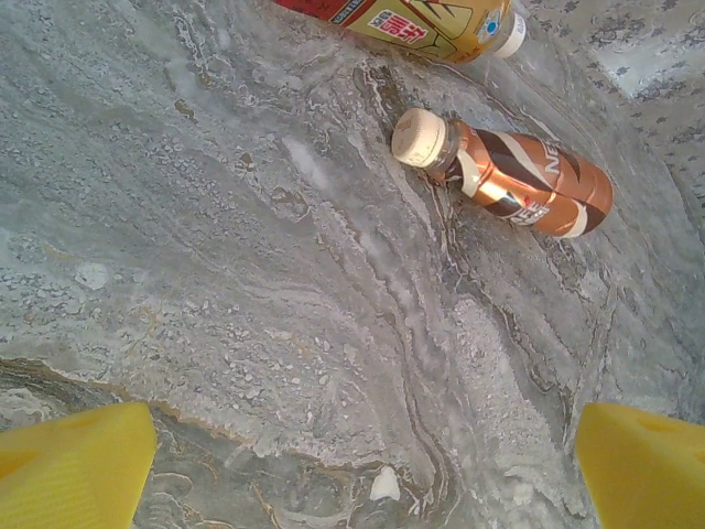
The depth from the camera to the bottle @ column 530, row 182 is 10 in.
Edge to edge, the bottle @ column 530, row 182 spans 2 in.
